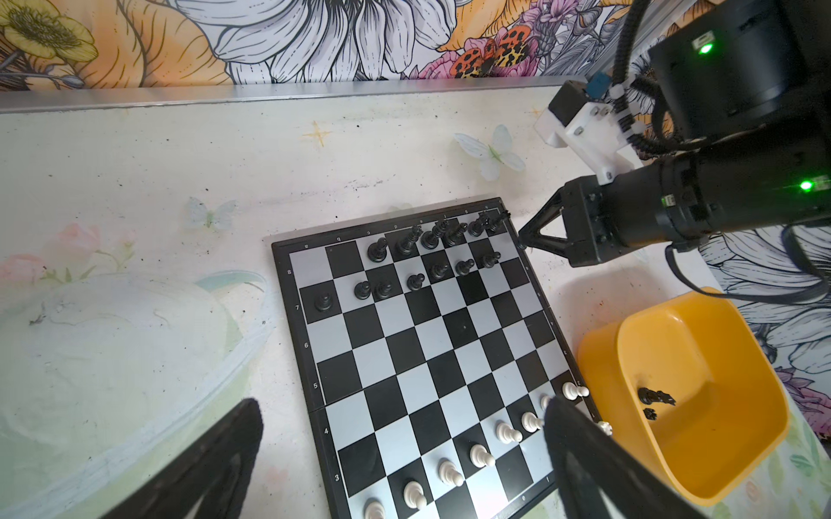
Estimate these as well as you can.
Prompt: The black-and-silver chessboard near (431,363) to the right of fingertips? Return a boolean.
Response: true

Prompt: Starting at the end white pawn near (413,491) in the picture, would you move down or up to reach the black-and-silver chessboard near (431,363)?
Response: up

Prompt: Would the gripper's fingertips be past the end white pawn after a 4 cm push forward? Return a boolean.
Response: false

